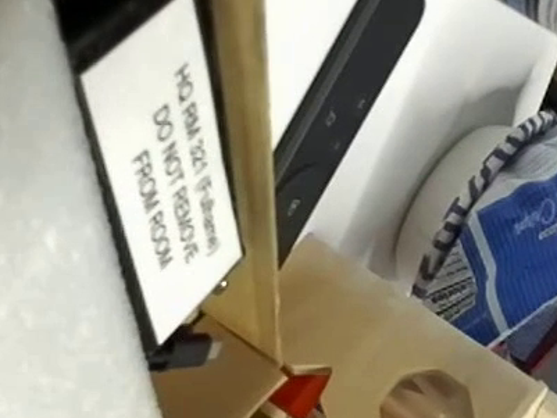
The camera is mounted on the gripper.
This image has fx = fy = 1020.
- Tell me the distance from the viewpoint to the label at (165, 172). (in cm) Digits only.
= 26.6
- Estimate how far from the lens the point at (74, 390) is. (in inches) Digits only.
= 9.7
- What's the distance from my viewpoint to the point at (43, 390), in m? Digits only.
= 0.230
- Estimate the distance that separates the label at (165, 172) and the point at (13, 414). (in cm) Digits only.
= 7.6
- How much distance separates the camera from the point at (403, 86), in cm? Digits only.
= 45.9
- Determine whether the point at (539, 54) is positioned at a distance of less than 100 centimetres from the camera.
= Yes
